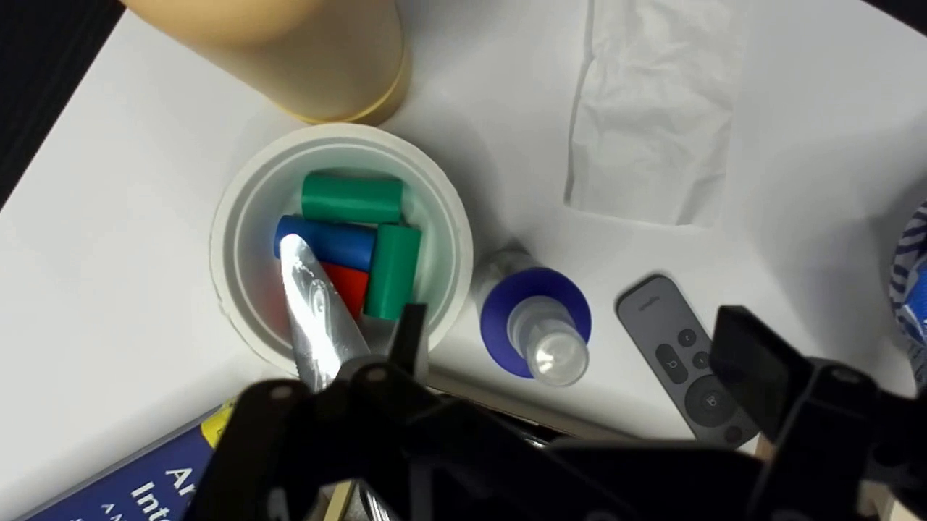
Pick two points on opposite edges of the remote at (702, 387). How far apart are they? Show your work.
Actual span ≈ 14.2 cm
Endpoints: (636, 285), (740, 445)
Span in the image = √((740 − 636)² + (445 − 285)²) = 191 px
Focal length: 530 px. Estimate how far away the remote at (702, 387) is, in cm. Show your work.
Distance = focal length × actual span / span in the image = 530 × 14.2 / 191 = 39.4 cm
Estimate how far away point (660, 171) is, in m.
0.369
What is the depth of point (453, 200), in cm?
31.2
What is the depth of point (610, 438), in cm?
37.5
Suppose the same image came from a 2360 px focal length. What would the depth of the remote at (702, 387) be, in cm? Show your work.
Distance = focal length × actual span / span in the image = 2360 × 14.2 / 191 = 175.5 cm
